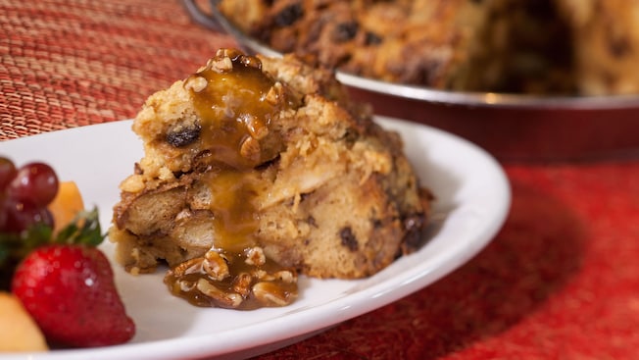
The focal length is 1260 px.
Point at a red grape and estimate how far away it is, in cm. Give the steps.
Pixel: (34, 184)
Opposite edges: (7, 189), (57, 180)
Apparent size = sqrt((57 - 7)^2 + (189 - 180)^2) = 51 px
Actual size: about 1.5 cm
Depth = focal length * actual size / apparent size = 1260 * 1.5 / 51 = 37.1 cm
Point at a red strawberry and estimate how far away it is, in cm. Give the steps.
Pixel: (73, 296)
Opposite edges: (26, 257), (126, 340)
Apparent size = sqrt((126 - 26)^2 + (340 - 257)^2) = 130 px
Actual size: about 3.9 cm
Depth = focal length * actual size / apparent size = 1260 * 3.9 / 130 = 37.8 cm
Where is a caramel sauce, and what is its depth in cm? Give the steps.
Pixel: (233, 183)
Opposite edges: (231, 307), (235, 52)
Apparent size = sqrt((235 - 231)^2 + (307 - 52)^2) = 255 px
Actual size: about 9.2 cm
Depth = focal length * actual size / apparent size = 1260 * 9.2 / 255 = 45.5 cm
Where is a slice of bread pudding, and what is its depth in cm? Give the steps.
Pixel: (268, 173)
Opposite edges: (135, 164), (426, 190)
Apparent size = sqrt((426 - 135)^2 + (190 - 164)^2) = 292 px
Actual size: about 10.9 cm
Depth = focal length * actual size / apparent size = 1260 * 10.9 / 292 = 47.0 cm
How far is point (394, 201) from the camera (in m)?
0.51
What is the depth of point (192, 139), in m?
0.45
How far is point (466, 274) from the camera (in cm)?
57.2
